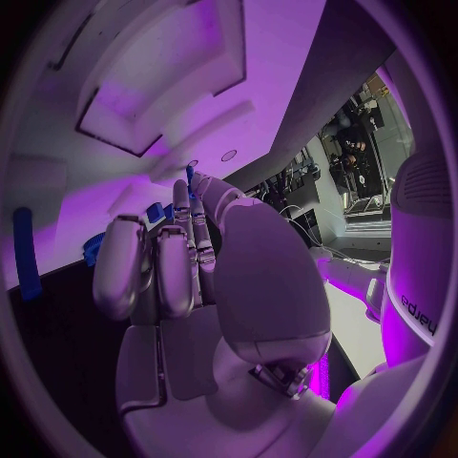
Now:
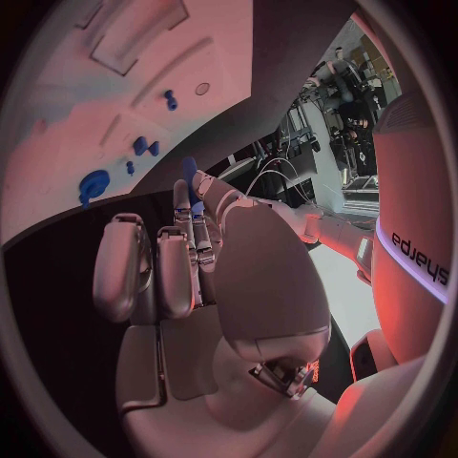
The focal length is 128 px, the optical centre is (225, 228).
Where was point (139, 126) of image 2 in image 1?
[155, 195]
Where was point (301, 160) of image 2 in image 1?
[304, 191]
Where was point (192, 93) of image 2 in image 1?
[217, 161]
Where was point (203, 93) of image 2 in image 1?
[229, 159]
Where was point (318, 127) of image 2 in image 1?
[318, 156]
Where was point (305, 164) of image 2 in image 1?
[308, 195]
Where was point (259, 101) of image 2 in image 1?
[273, 154]
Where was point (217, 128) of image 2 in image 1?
[231, 181]
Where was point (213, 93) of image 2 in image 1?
[237, 158]
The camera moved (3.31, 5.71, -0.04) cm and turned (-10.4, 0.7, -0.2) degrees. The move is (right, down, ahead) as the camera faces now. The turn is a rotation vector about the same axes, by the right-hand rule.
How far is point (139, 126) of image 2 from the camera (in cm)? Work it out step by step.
In image 1: (155, 195)
Lens distortion: too large to triangulate
Depth by eye ≈ 13.7 cm
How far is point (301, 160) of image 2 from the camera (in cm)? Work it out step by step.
In image 1: (304, 191)
Lens distortion: too large to triangulate
Depth by eye ≈ 128.9 cm
